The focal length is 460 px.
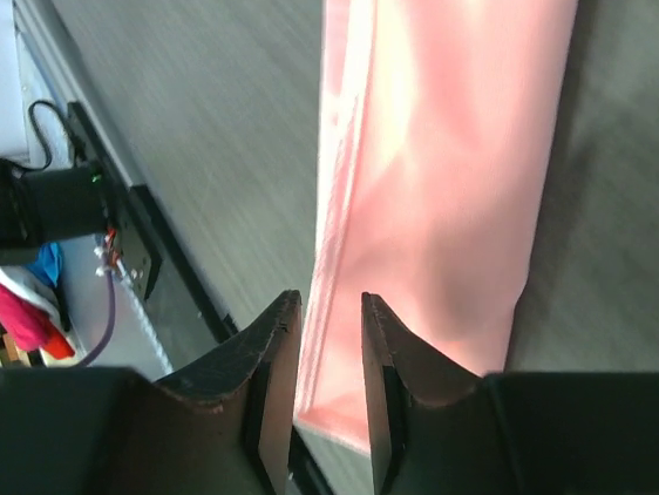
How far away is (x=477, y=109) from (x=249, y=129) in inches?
5.78

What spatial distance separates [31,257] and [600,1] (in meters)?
0.413

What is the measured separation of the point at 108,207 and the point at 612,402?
42.3 centimetres

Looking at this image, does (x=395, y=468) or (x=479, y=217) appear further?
(x=479, y=217)

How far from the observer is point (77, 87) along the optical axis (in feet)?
1.431

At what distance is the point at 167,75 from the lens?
0.952 feet

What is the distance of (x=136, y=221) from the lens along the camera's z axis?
37.6cm

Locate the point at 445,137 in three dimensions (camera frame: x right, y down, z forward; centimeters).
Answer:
(3.0, -2.9, 11.9)

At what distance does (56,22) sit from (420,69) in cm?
46.1

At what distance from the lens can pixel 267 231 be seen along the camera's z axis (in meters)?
0.246

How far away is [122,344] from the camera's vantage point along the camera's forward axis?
21.33 inches

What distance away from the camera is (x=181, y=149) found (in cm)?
30.2

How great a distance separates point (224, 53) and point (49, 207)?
0.232 meters

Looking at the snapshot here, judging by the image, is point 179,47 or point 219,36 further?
point 179,47

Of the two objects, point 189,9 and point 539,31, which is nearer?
point 539,31

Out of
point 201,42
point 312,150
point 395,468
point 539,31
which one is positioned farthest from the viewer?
point 201,42

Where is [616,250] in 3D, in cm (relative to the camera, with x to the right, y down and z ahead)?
(7.5, 0.1, 11.8)

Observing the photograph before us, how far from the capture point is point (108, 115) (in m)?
0.391

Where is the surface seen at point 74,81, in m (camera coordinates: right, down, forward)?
(-0.245, -0.160, 0.441)

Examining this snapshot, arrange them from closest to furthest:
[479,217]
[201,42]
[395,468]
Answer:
1. [395,468]
2. [479,217]
3. [201,42]

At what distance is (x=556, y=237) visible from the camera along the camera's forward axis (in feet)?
0.426

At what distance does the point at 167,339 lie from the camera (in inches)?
16.08

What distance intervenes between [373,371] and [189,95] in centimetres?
23.1
